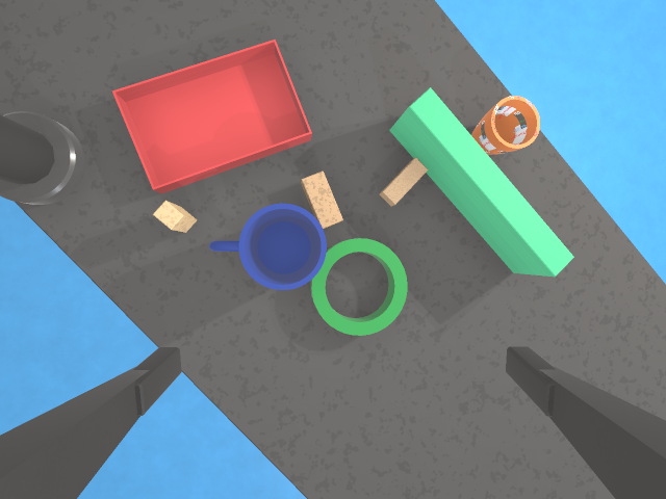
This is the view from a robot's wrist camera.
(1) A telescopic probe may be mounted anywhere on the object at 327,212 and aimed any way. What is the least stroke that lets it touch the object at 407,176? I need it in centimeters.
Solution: 5.3
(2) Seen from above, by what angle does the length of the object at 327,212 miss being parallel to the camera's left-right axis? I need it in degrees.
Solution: 67
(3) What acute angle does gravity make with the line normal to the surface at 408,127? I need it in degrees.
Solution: 90
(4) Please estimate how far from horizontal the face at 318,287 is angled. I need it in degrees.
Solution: 0
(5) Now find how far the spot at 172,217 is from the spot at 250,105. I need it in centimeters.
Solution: 15.3
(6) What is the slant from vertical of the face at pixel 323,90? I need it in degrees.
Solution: 90
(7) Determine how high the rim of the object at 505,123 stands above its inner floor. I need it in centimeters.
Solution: 5.4
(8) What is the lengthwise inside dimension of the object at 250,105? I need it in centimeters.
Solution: 16.7
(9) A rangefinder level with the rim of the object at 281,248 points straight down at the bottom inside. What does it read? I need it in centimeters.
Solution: 7.3
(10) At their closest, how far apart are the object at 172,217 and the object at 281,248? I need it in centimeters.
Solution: 3.5
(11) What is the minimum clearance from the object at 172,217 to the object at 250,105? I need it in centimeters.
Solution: 2.0
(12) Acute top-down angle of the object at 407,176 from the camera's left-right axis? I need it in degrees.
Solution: 46
